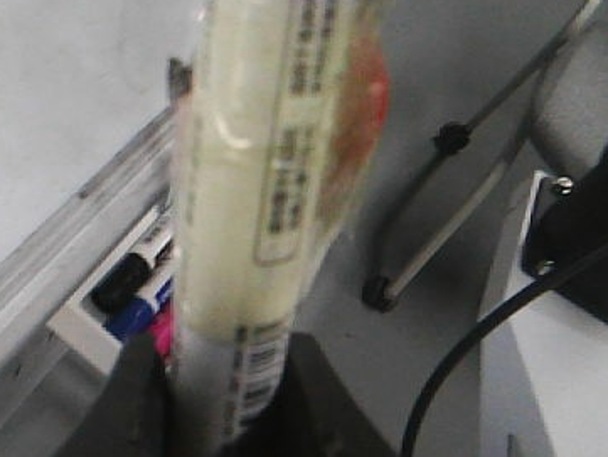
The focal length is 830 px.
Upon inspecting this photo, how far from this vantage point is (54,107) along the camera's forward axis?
8.26 inches

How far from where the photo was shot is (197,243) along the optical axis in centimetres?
9.3

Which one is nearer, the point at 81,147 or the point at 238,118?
the point at 238,118

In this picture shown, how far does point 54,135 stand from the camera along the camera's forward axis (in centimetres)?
21.1

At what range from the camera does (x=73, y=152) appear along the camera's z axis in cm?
21.7

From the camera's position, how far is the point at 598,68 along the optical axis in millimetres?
1324

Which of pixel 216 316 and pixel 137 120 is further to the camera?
pixel 137 120

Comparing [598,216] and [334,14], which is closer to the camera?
[334,14]

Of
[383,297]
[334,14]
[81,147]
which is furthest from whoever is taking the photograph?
[383,297]

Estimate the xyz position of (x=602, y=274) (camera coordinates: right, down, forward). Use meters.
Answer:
(0.146, 0.021, 0.434)

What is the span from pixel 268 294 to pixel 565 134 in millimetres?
1184

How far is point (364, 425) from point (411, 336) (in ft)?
4.698

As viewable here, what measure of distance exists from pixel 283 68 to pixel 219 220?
0.73 inches

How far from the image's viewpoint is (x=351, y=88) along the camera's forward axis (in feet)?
0.329

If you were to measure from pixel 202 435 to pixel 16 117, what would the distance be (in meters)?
0.123

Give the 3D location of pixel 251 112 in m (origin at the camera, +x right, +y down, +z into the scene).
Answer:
(-0.005, -0.012, 0.084)

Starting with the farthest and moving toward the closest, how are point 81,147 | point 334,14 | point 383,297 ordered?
point 383,297 > point 81,147 > point 334,14

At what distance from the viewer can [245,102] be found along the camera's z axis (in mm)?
83

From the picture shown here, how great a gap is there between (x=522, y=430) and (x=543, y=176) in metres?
0.153

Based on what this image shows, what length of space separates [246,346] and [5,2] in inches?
5.20

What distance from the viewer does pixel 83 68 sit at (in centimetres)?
21.8

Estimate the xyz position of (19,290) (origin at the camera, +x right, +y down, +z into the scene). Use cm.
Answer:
(-7.0, 1.5, 20.0)

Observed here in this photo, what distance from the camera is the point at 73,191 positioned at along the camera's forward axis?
21.8cm
